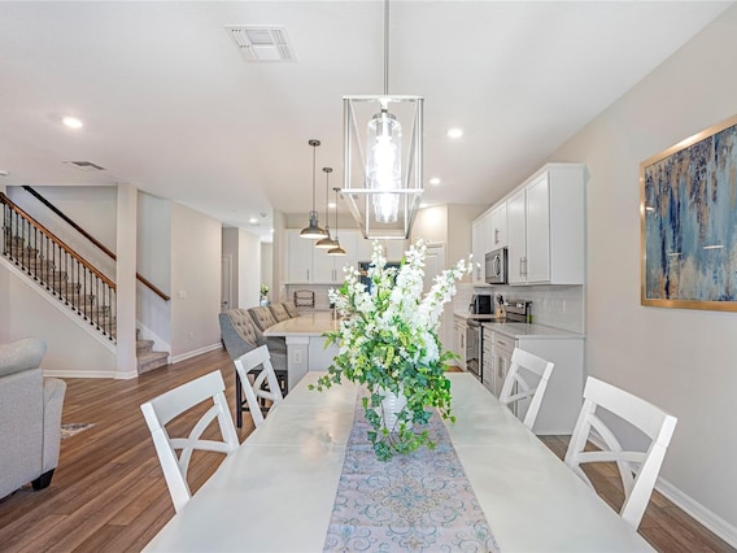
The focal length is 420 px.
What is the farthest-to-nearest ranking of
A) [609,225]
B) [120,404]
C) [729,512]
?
[120,404], [609,225], [729,512]

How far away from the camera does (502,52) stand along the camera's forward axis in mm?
2352

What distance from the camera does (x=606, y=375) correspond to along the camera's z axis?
3.11 m

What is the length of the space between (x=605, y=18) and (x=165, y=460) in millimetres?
2618

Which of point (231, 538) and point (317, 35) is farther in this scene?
point (317, 35)

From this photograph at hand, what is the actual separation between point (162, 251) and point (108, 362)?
1.85 metres

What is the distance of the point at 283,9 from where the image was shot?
2033 mm

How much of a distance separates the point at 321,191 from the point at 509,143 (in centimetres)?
285

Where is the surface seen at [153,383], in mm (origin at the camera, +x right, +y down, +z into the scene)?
(-2758, 1376, 5473)

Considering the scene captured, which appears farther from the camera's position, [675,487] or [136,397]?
[136,397]

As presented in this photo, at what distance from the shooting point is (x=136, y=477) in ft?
9.24

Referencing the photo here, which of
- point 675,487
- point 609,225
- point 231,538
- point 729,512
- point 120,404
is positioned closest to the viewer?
point 231,538

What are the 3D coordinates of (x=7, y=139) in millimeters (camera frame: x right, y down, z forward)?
(-3312, -1256, 3946)

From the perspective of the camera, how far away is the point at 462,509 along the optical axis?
970 millimetres

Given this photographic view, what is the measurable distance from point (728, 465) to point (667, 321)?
79 cm

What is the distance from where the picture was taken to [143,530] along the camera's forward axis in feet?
7.19

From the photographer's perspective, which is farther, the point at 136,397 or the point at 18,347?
the point at 136,397

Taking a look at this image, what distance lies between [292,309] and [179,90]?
380cm

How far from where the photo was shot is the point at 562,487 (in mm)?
1060

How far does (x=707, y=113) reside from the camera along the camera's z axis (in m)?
2.12

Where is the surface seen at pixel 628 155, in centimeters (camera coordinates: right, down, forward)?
(181, -84, 285)

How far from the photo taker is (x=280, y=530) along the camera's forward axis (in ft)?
2.93

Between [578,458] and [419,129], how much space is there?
1221mm
